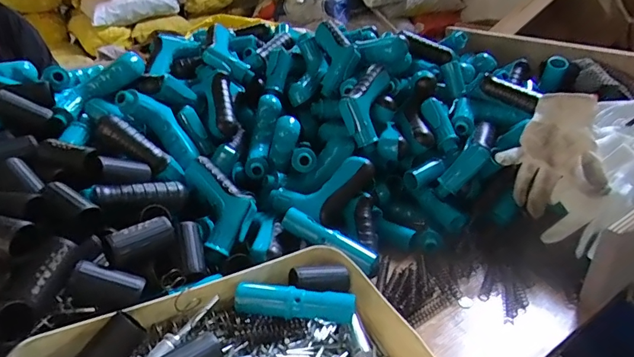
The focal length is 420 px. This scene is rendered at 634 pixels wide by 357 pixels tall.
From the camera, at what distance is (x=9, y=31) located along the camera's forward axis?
125.5 cm

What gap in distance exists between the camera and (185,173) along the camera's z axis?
0.541 meters

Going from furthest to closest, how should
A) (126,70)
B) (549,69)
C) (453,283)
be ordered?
(549,69), (126,70), (453,283)

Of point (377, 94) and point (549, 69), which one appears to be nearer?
point (377, 94)

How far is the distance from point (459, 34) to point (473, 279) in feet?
1.510

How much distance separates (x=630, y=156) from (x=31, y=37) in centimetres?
154.4

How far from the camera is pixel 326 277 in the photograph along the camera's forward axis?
44.7cm

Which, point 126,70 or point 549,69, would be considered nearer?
point 126,70

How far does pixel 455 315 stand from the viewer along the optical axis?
0.474 m

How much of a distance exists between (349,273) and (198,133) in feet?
0.985

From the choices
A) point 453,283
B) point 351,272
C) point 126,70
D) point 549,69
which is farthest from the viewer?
point 549,69

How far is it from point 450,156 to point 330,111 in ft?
0.636

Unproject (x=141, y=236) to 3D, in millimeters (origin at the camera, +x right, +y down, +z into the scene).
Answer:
(-170, 56, 408)

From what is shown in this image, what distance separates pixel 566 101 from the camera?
529 millimetres

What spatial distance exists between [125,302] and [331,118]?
397mm

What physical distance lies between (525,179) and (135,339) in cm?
49.0

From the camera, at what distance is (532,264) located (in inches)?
20.94

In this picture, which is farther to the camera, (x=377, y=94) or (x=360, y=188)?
(x=377, y=94)

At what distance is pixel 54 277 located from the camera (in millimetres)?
365

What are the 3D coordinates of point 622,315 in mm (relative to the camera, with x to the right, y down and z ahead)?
(448, 201, 620)

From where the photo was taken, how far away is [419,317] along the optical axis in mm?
464

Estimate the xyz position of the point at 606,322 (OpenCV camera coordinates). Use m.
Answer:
(0.446, 0.221, 0.650)

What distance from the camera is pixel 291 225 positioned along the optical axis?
511 mm
